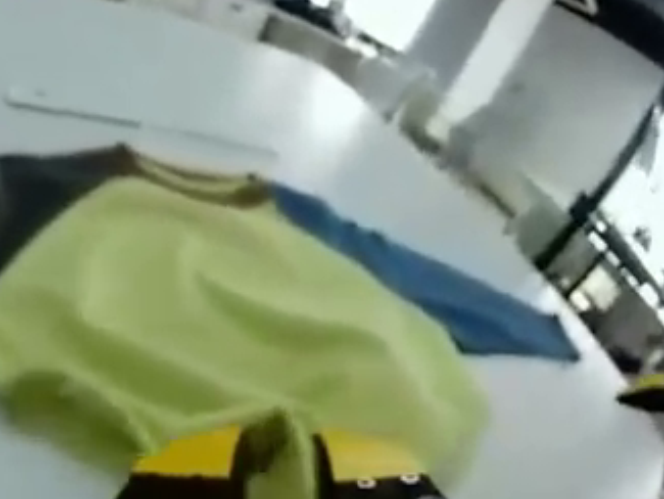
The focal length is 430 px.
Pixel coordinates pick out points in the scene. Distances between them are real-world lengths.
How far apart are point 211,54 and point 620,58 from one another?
455.2 cm

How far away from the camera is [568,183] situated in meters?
3.860

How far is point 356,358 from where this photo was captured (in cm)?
22.8

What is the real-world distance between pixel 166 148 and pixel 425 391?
0.284 meters

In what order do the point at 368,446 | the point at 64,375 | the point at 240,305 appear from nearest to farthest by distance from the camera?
the point at 368,446 → the point at 64,375 → the point at 240,305

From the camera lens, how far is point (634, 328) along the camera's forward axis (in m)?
1.854

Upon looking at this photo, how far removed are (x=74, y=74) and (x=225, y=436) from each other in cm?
42.2

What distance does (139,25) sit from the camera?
624 mm

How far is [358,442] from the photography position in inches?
4.10

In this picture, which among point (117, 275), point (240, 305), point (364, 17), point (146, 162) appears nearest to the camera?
point (117, 275)

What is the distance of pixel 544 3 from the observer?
142.88 inches

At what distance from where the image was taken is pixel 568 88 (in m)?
3.831

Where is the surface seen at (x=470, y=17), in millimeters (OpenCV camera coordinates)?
(1427, -2245, 3680)

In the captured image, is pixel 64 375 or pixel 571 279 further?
pixel 571 279

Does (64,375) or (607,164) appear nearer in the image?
(64,375)

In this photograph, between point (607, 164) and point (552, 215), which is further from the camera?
point (607, 164)

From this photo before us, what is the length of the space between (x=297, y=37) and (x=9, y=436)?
2690 mm

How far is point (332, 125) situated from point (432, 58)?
390.3 centimetres

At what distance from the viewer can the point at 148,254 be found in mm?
232

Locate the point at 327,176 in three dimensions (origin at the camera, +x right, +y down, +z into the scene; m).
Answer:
(-0.004, -0.081, 0.482)

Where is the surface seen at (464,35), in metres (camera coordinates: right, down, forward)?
(1.348, -2.054, 3.739)

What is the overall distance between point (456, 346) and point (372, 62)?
2541 mm

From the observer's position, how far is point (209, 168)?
0.359 meters
